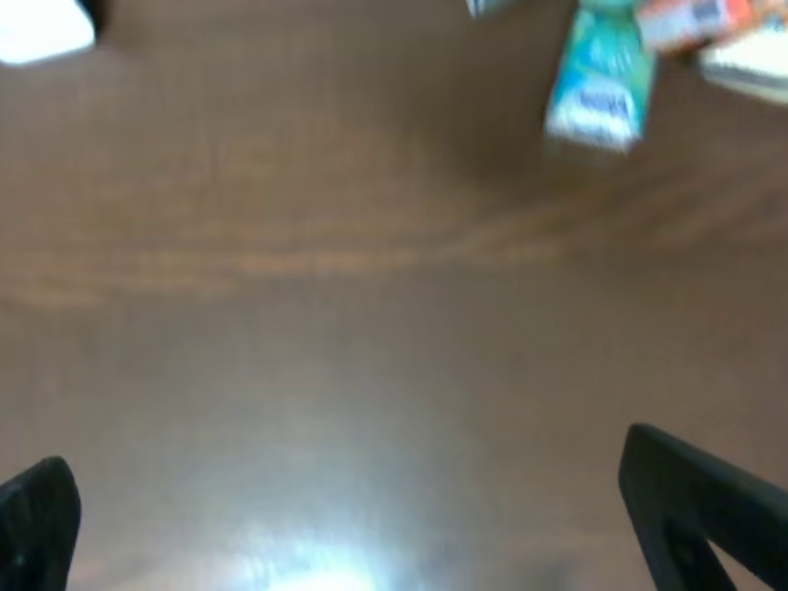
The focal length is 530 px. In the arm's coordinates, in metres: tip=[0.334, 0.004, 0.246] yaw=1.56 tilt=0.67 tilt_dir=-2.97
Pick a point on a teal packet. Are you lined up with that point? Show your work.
Teal packet: pixel (601, 92)
Going straight down, the gripper lands at: (391, 436)
Error right in the image ≈ 0.133 m
Error up in the image ≈ 0.203 m
Image right, in the arm's axes = (cos(yaw), sin(yaw)) = (cos(1.56), sin(1.56)) = (0.011, 1.000)
Image up, in the arm's axes = (-sin(yaw), cos(yaw)) = (-1.000, 0.011)
Move = error right · image right + error up · image up = 0.133 · (0.011, 1.000) + 0.203 · (-1.000, 0.011) = (-0.202, 0.135) m
Target = tip + move = (0.334, 0.004) + (-0.202, 0.135) = (0.132, 0.139) m
Distance to move = √((-0.202)² + 0.135²) = 0.243 m
Lined up (within 0.02 m)? 0.243 ≥ 0.02, so no
